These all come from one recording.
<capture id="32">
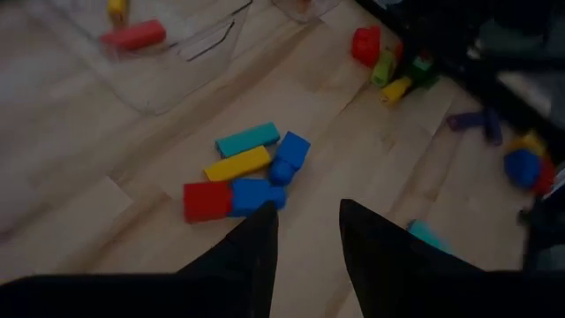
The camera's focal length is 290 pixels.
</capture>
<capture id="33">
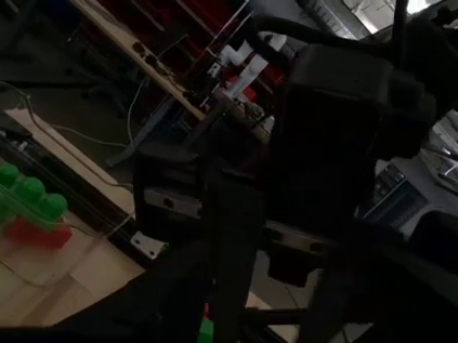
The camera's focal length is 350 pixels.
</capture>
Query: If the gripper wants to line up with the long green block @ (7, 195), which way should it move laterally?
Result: left
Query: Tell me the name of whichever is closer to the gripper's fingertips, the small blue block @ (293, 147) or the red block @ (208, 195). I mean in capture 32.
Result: the red block
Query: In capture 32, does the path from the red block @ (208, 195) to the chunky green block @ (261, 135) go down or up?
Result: up
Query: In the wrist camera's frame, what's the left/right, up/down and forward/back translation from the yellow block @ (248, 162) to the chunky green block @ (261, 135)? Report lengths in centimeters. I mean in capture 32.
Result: right 1.3 cm, then up 3.2 cm, then forward 2.2 cm
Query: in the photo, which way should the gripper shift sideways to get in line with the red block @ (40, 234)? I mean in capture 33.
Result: left
